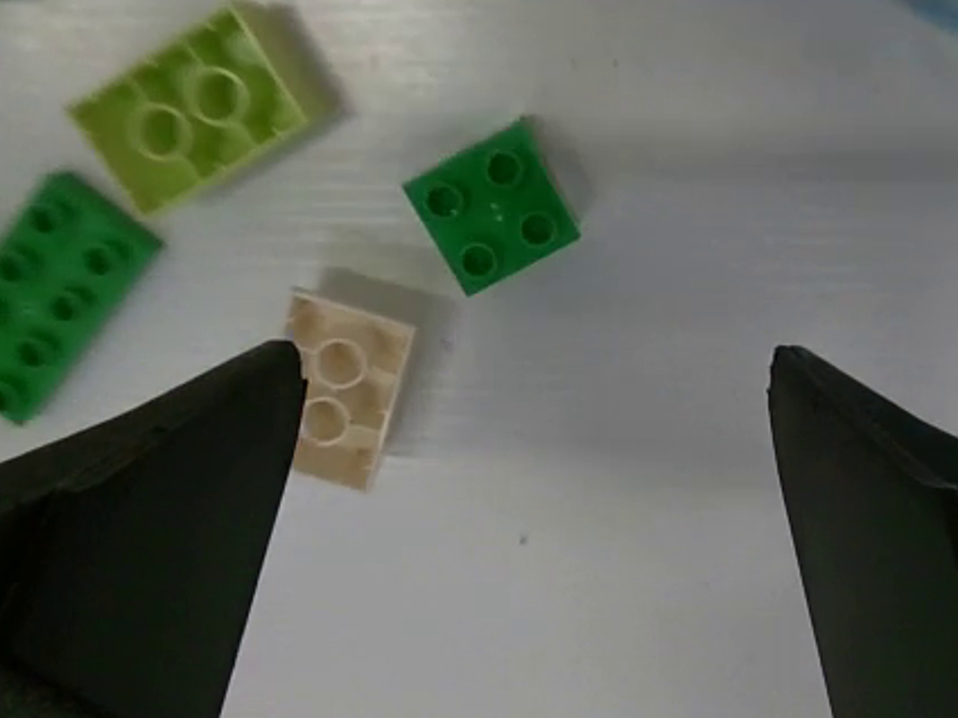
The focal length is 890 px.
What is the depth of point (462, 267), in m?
0.21
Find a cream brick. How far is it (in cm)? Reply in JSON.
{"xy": [349, 384], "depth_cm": 21.6}
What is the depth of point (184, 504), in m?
0.11
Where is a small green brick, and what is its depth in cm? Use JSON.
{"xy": [493, 204], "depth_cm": 20.7}
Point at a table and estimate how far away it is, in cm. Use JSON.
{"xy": [547, 619], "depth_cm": 25.6}
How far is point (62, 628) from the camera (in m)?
0.08
